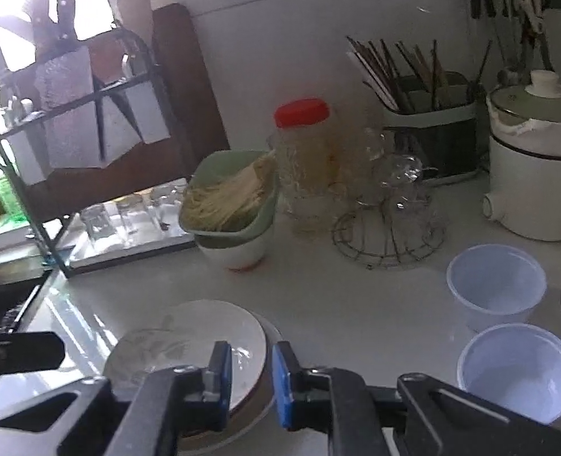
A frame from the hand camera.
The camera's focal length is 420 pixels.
**Question:** closer one? pixel column 291, row 399 / pixel column 525, row 236
**Answer:** Pixel column 291, row 399

**Question:** closer one? pixel column 374, row 334 / pixel column 497, row 237
**Answer:** Pixel column 374, row 334

**Question:** closer one? pixel column 97, row 362 / pixel column 368, row 248
**Answer:** Pixel column 97, row 362

**Question:** Tell me the distance from the camera to pixel column 133, row 289.
**Answer:** About 620 mm

**Question:** Distance between pixel column 97, row 362 and pixel column 374, row 334 please
**Answer:** About 353 mm

